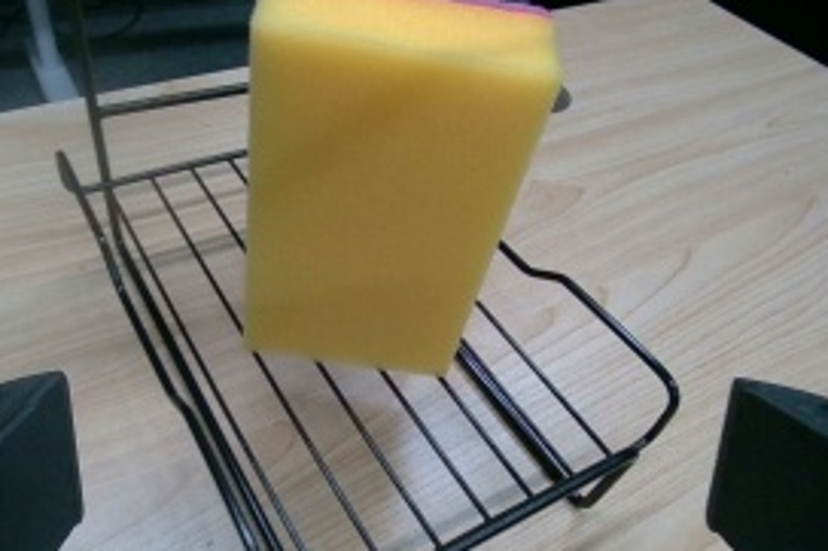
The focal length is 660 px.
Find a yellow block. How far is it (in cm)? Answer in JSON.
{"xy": [403, 80], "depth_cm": 14.4}
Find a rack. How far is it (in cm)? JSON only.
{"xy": [382, 467], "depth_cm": 24.1}
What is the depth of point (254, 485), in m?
0.231
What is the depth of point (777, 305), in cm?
32.0
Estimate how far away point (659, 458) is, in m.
0.257
